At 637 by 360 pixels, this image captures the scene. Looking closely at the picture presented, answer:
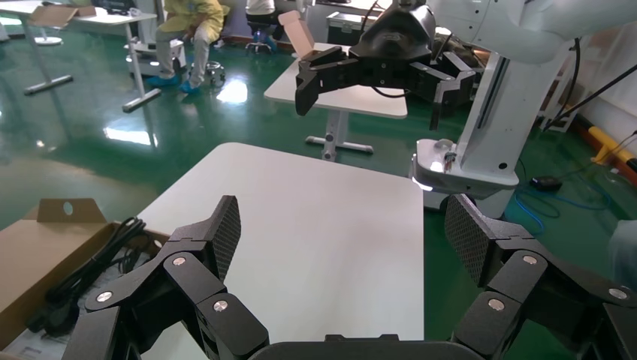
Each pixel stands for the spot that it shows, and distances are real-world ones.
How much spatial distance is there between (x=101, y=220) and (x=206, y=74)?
11.127 feet

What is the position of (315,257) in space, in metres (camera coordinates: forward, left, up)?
(0.628, 0.008, -0.141)

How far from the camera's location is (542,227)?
6.640 feet

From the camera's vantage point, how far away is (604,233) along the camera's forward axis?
2027 mm

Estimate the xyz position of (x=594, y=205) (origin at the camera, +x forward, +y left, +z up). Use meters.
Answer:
(2.281, -1.938, -0.149)

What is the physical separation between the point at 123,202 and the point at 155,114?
1208mm

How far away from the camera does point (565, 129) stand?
3.368m

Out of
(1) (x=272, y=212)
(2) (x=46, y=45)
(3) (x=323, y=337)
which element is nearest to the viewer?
(3) (x=323, y=337)

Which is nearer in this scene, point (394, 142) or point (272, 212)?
point (272, 212)

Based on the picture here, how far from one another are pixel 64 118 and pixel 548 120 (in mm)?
4472

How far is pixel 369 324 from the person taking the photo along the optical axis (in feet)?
1.700

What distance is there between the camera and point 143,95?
290.5 centimetres

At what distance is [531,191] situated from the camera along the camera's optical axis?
2.370 meters

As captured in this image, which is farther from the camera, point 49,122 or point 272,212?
point 49,122

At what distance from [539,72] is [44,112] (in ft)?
11.215

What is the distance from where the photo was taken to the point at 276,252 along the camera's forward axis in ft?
2.076

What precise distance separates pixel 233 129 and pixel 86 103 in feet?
4.358

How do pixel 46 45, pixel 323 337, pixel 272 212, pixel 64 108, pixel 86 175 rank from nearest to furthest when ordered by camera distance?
pixel 323 337
pixel 272 212
pixel 86 175
pixel 64 108
pixel 46 45

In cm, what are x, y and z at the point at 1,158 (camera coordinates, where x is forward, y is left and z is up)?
(204.1, 199.7, 16.0)

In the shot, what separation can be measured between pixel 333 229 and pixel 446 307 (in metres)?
1.151

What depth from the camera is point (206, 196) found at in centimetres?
76.5

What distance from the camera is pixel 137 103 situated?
2.790 meters

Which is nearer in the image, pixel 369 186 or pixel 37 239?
pixel 37 239
